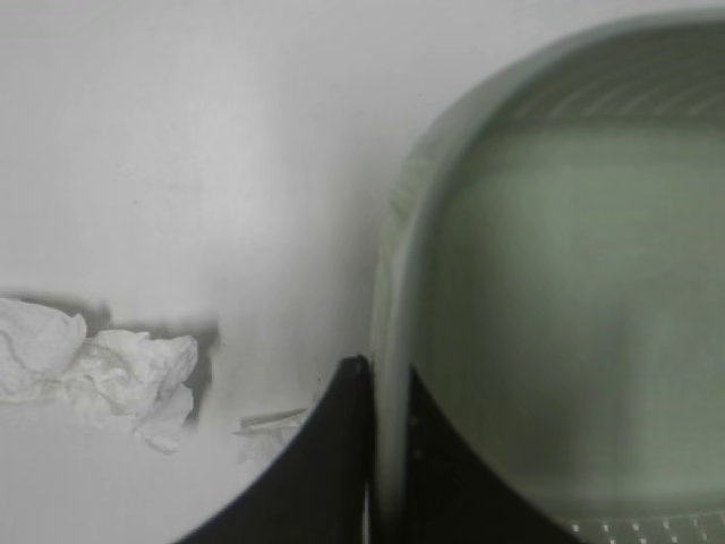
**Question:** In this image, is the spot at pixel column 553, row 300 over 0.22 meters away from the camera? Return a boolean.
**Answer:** false

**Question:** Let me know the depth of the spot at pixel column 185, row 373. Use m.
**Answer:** The spot at pixel column 185, row 373 sits about 0.193 meters away.

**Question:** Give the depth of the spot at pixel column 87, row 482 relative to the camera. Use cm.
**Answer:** Its depth is about 21.8 centimeters.

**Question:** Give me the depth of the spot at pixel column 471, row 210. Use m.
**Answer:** Somewhere near 0.161 meters.

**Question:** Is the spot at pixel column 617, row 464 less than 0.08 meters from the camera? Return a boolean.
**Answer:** false

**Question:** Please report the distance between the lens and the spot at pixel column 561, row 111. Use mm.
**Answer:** The camera is 163 millimeters from the spot at pixel column 561, row 111.

